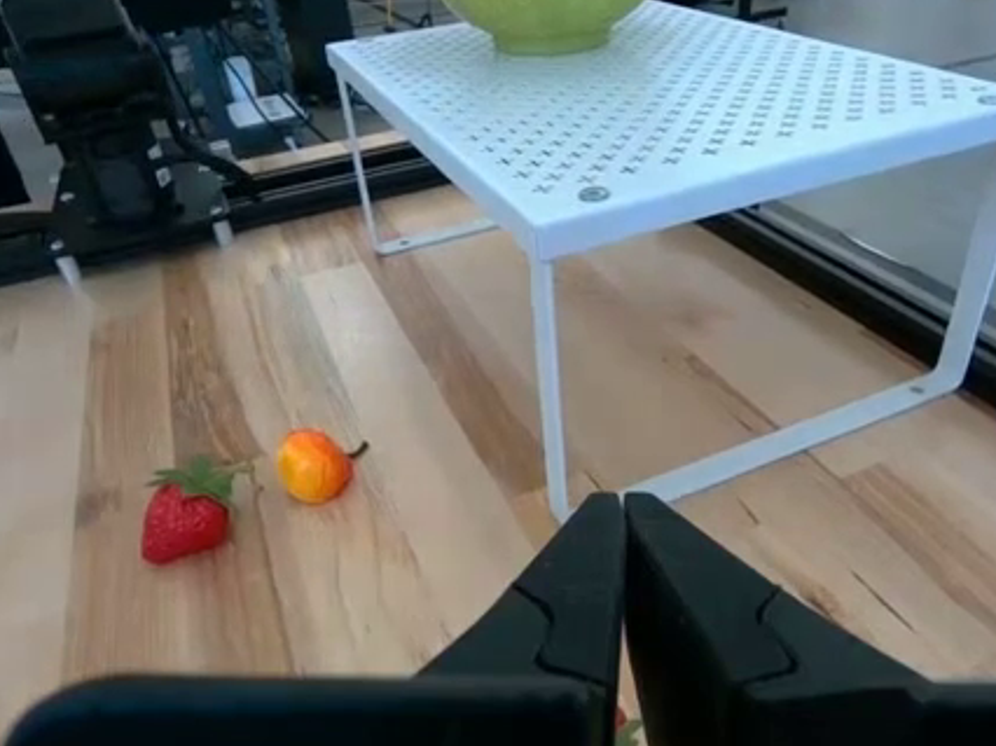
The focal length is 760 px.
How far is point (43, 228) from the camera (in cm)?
55.6
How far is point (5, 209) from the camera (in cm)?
76.4
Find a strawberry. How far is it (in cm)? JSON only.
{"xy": [188, 520], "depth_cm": 30.2}
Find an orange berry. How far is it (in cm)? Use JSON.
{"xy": [312, 466], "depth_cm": 32.5}
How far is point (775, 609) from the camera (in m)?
0.070
